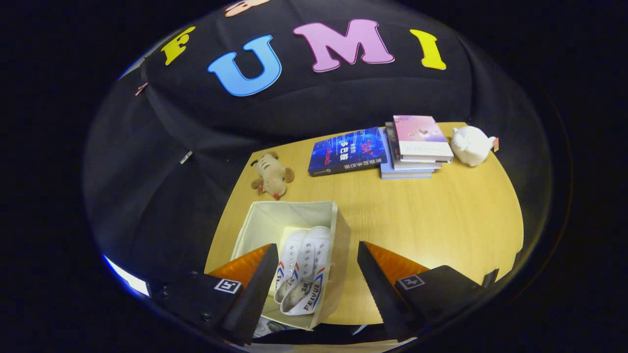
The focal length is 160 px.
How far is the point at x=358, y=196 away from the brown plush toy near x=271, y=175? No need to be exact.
Roughly 33 centimeters.
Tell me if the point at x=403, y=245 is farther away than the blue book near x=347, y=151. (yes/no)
No.
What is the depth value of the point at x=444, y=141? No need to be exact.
Depth: 37 centimeters.
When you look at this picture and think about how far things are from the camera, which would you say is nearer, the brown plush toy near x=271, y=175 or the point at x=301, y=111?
the brown plush toy near x=271, y=175
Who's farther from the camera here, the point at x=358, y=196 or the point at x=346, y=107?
That's the point at x=346, y=107.
